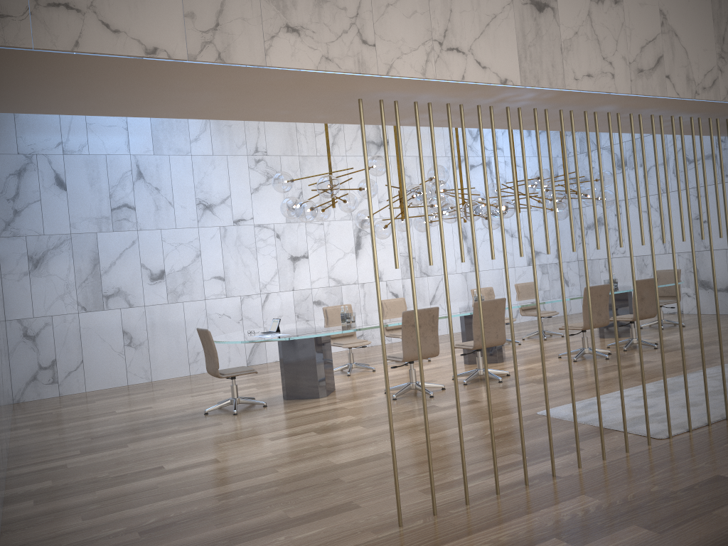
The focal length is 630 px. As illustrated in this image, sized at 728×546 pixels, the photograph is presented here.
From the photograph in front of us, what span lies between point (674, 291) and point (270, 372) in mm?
7176

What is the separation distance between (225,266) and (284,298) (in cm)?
123

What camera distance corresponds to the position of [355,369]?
964 cm

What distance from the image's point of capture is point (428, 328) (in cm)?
717

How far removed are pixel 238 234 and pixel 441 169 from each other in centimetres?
447

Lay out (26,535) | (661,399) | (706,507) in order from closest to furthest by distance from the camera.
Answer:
1. (706,507)
2. (26,535)
3. (661,399)

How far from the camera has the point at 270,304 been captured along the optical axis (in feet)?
37.4

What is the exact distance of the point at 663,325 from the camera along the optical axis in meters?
11.4

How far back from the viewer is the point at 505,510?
3681 millimetres

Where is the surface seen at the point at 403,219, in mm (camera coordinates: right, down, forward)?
(573, -779, 9152)

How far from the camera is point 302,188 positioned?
11.8 meters

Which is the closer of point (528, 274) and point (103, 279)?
point (103, 279)

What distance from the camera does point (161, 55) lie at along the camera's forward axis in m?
2.81

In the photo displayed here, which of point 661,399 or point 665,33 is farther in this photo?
point 661,399

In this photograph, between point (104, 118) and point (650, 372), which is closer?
point (650, 372)

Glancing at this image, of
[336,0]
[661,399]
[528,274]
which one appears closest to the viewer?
[336,0]

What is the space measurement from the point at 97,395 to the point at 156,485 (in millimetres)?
5247

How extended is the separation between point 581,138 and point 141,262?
10.2 m

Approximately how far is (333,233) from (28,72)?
9293mm

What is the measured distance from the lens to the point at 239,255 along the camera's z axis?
36.6 feet

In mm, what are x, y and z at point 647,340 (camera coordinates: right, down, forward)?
(4146, 994, 9227)

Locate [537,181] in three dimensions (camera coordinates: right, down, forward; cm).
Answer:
(249, -131, 907)

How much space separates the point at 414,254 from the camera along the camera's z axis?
12922mm
